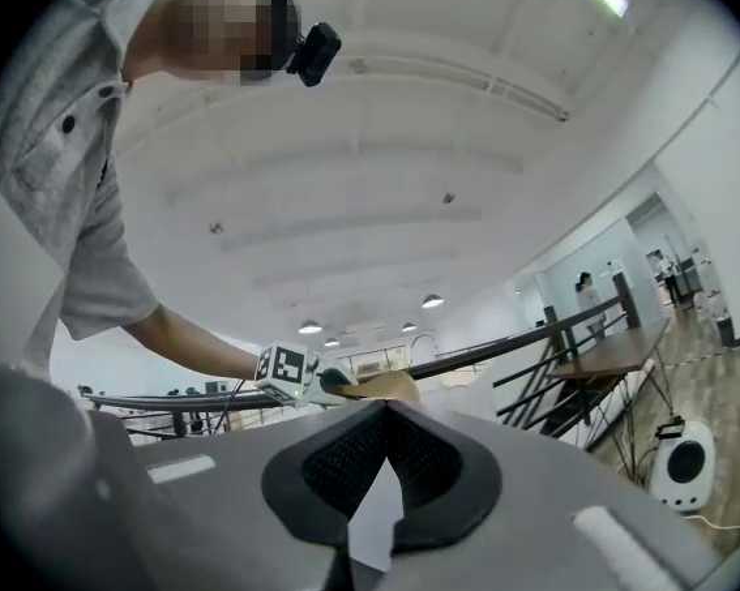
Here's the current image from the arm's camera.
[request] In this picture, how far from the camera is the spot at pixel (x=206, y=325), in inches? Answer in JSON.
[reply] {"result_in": 124.9}
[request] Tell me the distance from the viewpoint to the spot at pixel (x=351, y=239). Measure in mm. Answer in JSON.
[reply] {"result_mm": 4158}
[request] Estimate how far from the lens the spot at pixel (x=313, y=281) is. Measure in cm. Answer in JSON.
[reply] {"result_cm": 532.9}
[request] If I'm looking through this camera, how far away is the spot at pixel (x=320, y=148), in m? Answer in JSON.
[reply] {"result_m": 2.313}
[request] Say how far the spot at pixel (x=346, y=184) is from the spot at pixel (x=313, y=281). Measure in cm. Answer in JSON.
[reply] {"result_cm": 297.7}
